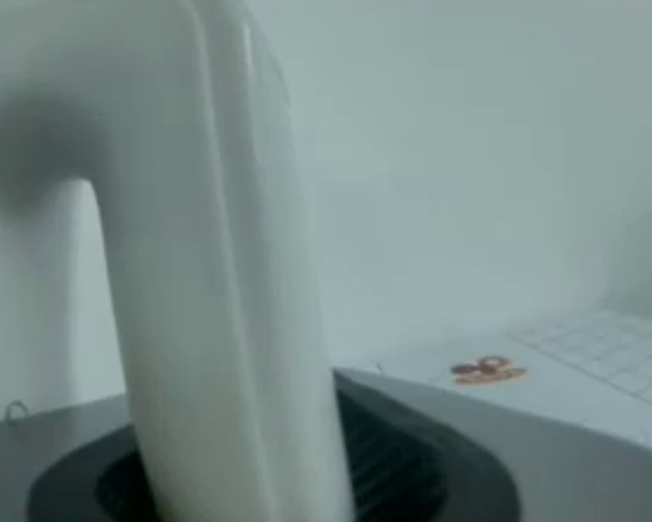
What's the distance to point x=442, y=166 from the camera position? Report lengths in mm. 792
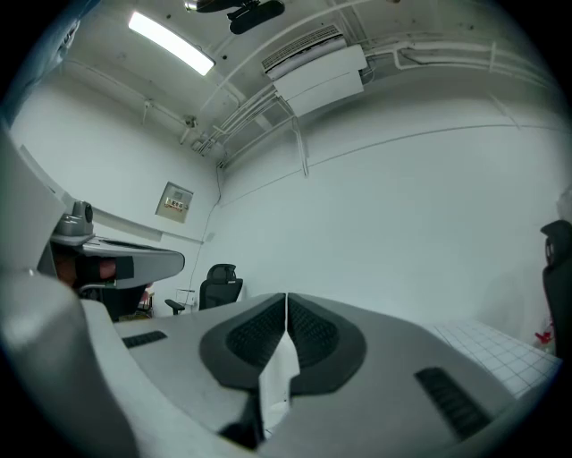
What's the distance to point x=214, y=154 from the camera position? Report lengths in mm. 2112
